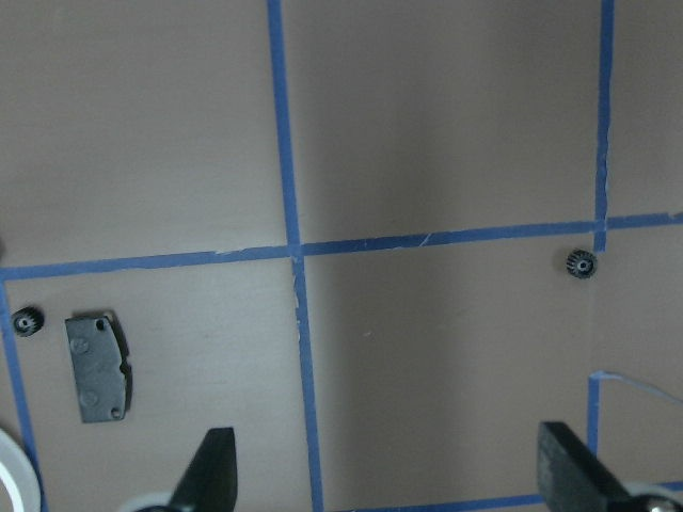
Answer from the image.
[request] From the camera, how far is the spot at pixel 340,160? Answer in a sentence.
[reply] I'd estimate 37.5 cm.
[request] whether the spot at pixel 321,420 is farther from the viewer than the spot at pixel 175,80
[reply] Yes.
[request] Is the spot at pixel 88,324 out past 70 cm from the camera?
[reply] No.
[request] depth from camera for the spot at pixel 63,421
Answer in a sentence.
[reply] The spot at pixel 63,421 sits about 41.3 cm away.
[request] For the log: distance between the spot at pixel 63,421 and the spot at pixel 1,292? Tell me briefly.
[reply] approx 11.8 cm
[request] how far away is the spot at pixel 1,292 from the camera in this shot
Tell me briefly.
[reply] About 39.0 cm.
